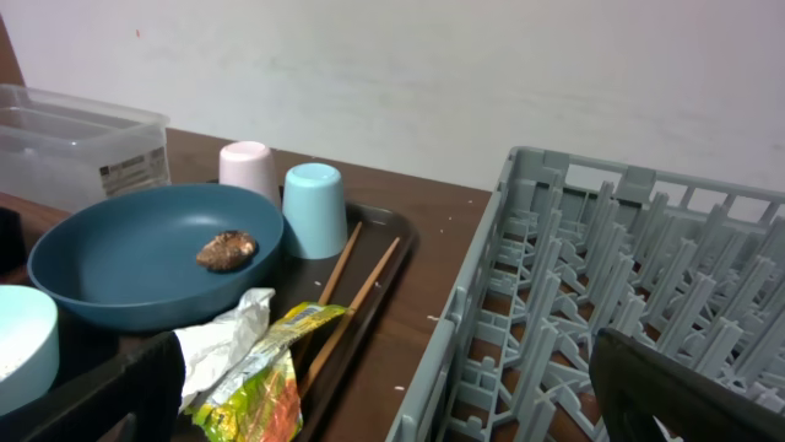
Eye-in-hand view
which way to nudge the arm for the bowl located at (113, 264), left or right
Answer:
left
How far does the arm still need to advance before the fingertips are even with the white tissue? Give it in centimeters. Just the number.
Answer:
13.5
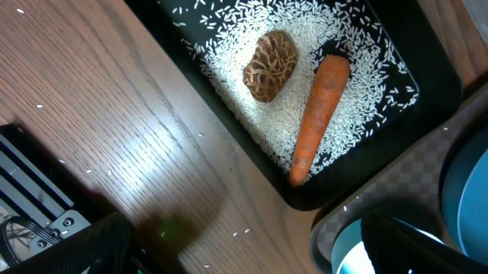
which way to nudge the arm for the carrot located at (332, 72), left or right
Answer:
right
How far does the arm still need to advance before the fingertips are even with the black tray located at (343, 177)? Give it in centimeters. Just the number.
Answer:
13.5
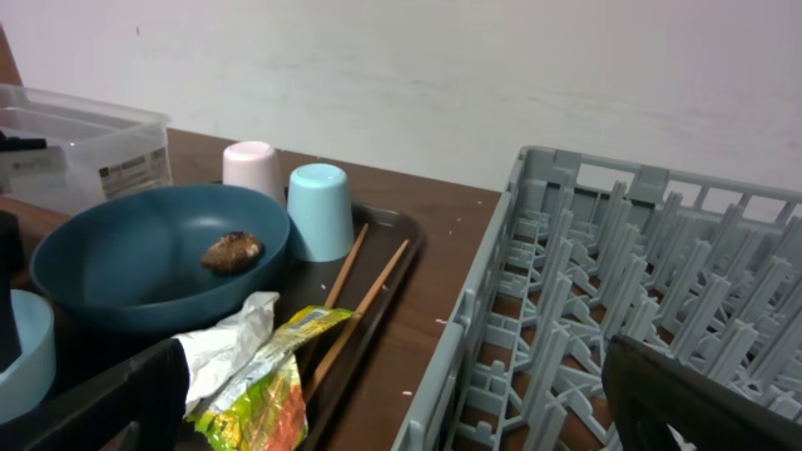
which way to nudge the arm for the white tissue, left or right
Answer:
left
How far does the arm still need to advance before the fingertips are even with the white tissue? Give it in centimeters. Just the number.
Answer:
13.6
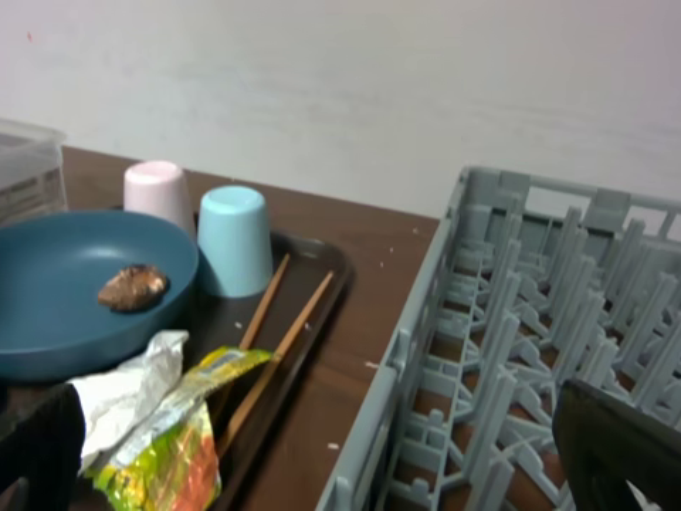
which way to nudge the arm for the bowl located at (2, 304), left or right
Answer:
left
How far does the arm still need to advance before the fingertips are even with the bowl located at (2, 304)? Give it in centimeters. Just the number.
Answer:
25.1
